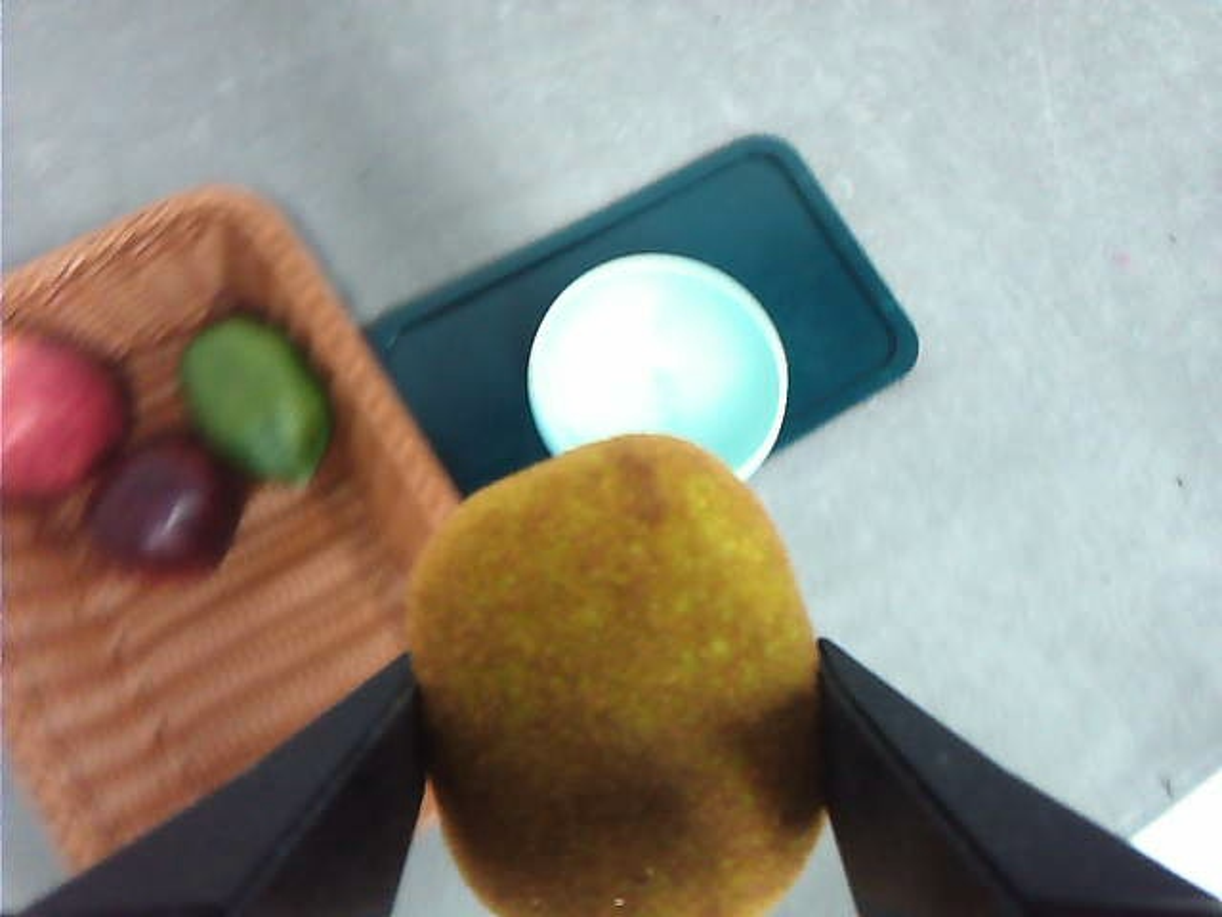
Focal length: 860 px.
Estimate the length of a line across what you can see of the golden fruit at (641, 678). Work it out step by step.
True span ≈ 4.9 cm
Edge pixels: (420, 689), (819, 670)
Apparent span = √((819 − 420)² + (689 − 670)²) = 399 px
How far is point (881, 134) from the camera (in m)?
0.515
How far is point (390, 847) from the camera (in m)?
0.102
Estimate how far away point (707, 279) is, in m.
0.421
